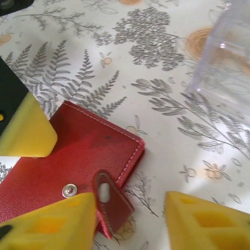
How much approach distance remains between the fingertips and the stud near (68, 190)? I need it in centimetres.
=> 2.4
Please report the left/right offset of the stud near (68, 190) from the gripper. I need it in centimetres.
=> left: 3.6
